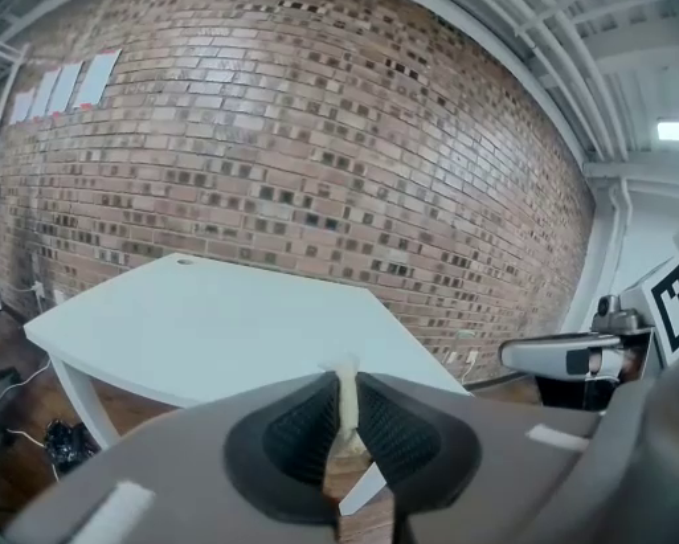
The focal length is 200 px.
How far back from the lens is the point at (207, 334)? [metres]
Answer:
Around 0.306 m.
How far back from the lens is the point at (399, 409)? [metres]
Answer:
Around 0.066 m.
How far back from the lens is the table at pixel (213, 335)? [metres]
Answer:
Around 0.309 m.
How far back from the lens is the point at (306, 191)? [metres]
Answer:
Around 0.714 m.
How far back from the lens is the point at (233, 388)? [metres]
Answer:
Around 0.223 m.
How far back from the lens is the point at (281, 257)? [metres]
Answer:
Around 0.757 m.
